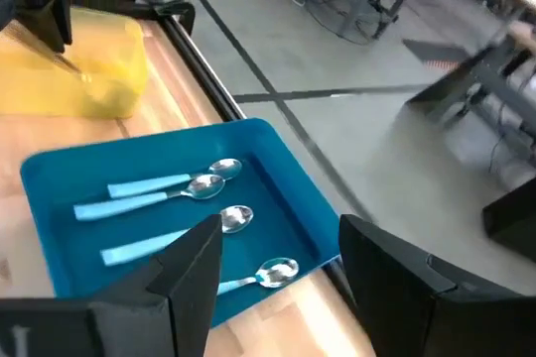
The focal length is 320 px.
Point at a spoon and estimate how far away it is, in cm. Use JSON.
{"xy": [205, 184], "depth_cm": 36.4}
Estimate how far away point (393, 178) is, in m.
1.964
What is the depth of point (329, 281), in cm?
36.3
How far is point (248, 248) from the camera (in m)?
0.350
